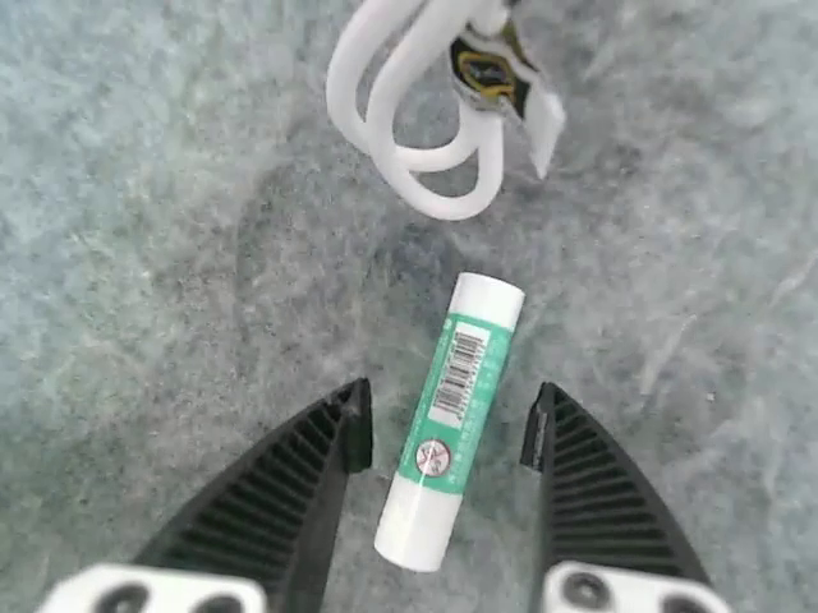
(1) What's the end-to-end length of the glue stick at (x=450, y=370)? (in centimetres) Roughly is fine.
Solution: 8 centimetres
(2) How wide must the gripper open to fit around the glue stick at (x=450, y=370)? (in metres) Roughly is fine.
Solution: 0.02 metres
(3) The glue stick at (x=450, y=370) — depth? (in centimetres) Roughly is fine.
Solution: 16 centimetres
